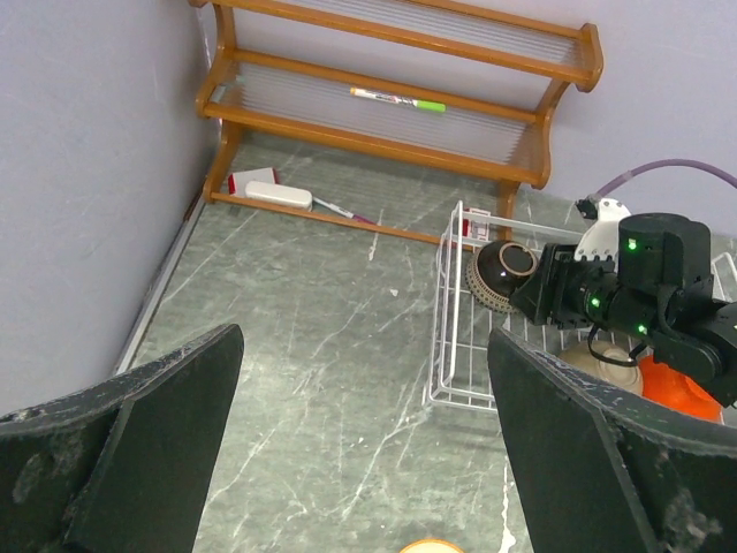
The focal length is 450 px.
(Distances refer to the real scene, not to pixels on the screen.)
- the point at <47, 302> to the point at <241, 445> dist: 26.7 centimeters
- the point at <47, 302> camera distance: 44.4 centimeters
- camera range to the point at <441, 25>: 56.8 centimeters
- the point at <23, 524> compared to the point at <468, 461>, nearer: the point at <23, 524>
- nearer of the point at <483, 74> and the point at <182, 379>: the point at <182, 379>
